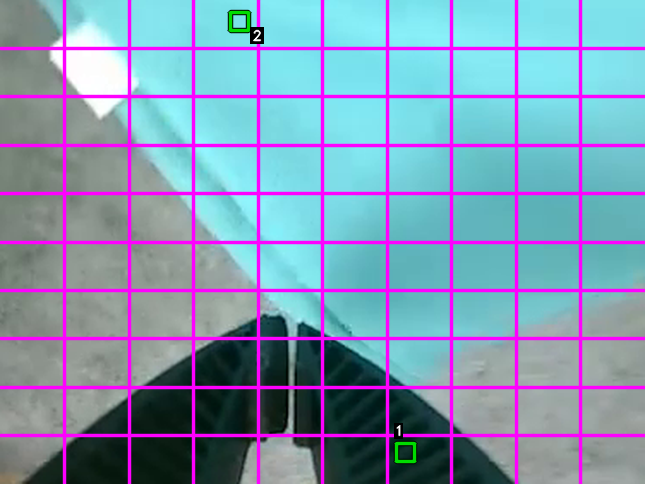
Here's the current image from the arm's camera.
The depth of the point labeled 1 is 0.10 meters.
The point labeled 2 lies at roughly 0.15 meters from the camera.
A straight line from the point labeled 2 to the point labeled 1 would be 0.09 meters long.
